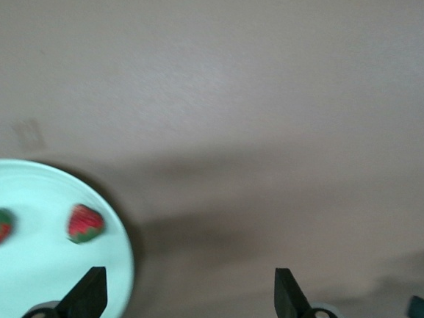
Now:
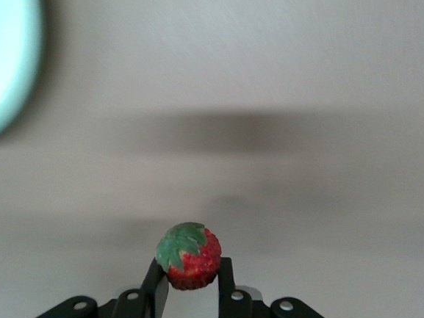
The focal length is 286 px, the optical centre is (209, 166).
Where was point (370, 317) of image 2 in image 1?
out of view
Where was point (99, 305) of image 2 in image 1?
on the gripper
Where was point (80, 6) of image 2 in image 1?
[148, 241]
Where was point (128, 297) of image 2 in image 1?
on the gripper
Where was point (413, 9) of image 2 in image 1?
[340, 210]
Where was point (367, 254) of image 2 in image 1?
out of view
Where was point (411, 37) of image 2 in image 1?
[343, 223]
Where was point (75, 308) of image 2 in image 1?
on the gripper
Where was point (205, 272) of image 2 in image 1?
moved
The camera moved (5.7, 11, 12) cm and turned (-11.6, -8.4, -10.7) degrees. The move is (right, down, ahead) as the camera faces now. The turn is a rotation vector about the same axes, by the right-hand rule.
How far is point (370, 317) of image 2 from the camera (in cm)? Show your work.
In image 1: out of view, so can't triangulate
Estimated depth ≈ 24.5 cm
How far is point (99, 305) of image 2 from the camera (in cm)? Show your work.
In image 1: it moves with the camera, so can't triangulate
Estimated depth ≈ 26.6 cm
